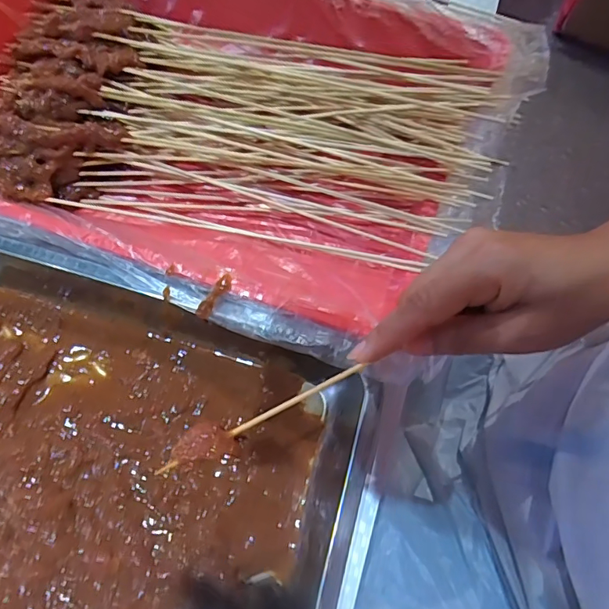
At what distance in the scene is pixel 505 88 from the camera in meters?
0.371

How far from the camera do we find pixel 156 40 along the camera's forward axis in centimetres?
36.8

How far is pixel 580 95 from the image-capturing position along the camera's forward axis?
1139mm

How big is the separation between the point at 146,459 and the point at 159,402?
38mm

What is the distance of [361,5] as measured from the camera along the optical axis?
374mm

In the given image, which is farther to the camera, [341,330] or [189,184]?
[189,184]

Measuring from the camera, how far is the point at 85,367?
32.9 cm

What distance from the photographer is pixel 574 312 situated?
0.230m

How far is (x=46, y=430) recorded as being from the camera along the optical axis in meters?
0.307

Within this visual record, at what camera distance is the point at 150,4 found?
0.403m

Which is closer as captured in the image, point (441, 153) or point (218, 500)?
point (218, 500)

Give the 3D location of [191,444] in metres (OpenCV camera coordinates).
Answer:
(-0.077, 0.094, 0.315)

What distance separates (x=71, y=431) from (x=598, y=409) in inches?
12.38

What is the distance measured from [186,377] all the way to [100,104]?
0.653ft

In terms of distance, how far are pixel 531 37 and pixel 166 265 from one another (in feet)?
1.029

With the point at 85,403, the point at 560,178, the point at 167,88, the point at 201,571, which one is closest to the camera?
the point at 201,571

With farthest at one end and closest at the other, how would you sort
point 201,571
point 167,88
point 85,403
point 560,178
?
point 560,178 > point 167,88 > point 85,403 > point 201,571

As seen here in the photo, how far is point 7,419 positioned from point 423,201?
0.327m

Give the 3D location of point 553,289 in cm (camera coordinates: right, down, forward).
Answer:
(10.9, -0.6, 22.3)

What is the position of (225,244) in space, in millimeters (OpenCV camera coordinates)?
(-58, -42, 344)

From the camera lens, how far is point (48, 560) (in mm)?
279

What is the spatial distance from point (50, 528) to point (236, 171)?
0.273m

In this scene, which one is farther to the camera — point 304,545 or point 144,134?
point 144,134
